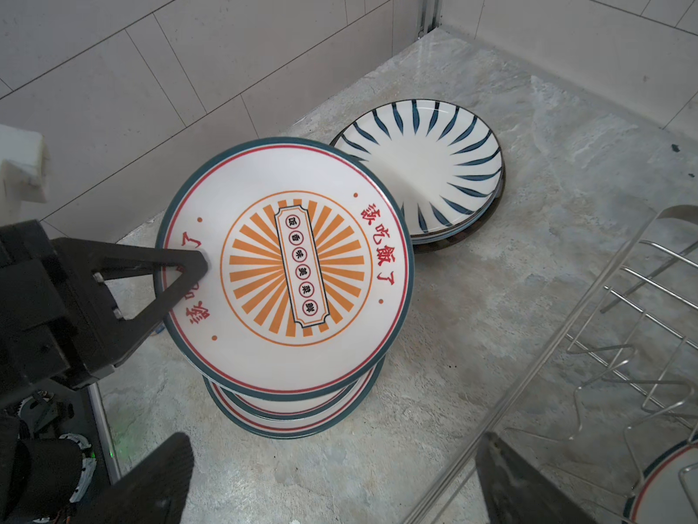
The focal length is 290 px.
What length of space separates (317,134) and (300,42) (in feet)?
0.446

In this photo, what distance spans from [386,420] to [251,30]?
0.499 meters

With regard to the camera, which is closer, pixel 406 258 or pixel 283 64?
pixel 406 258

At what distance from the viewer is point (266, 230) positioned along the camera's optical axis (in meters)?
0.239

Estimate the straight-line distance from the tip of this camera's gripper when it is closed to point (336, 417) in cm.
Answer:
18.1

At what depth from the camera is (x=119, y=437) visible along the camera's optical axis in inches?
11.41

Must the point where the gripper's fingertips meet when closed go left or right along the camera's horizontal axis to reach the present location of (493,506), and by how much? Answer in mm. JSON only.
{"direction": "right", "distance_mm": 47}

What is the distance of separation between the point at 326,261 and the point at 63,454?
303mm

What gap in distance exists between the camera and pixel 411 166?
0.379 m

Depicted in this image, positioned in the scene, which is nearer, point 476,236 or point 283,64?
point 476,236

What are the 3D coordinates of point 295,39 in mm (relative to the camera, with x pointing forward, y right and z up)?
(466, -85, 319)

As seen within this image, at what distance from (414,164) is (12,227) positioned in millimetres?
361

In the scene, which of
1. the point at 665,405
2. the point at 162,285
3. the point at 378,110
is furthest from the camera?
the point at 378,110

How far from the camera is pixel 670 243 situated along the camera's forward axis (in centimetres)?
32.8

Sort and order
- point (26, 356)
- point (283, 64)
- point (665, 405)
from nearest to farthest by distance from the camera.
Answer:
1. point (26, 356)
2. point (665, 405)
3. point (283, 64)

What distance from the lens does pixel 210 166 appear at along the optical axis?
235mm

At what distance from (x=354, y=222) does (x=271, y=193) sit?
73 mm

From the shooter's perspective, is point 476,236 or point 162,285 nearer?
point 162,285

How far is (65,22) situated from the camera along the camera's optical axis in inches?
12.06

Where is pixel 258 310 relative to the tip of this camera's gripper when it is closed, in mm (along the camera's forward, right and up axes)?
(132, -65, 20)

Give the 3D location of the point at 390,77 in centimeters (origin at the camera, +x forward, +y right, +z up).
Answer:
(50.5, 6.6, 28.2)

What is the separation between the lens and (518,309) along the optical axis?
31.3 cm

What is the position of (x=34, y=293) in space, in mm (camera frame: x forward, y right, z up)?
(135, -157, -14)

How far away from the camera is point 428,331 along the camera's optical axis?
1.021 ft

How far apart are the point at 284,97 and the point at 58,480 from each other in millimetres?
545

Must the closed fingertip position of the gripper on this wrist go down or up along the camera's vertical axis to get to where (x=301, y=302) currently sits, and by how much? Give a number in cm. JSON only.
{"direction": "up", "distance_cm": 2.5}

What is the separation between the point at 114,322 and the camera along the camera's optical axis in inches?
6.54
